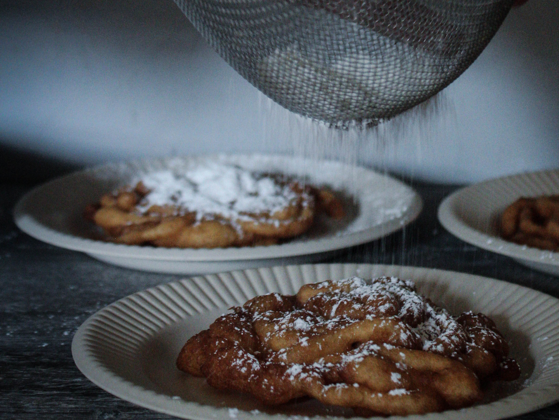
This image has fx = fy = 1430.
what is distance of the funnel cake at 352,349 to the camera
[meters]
About 0.502 m

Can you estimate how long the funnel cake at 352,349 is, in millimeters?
About 116 mm

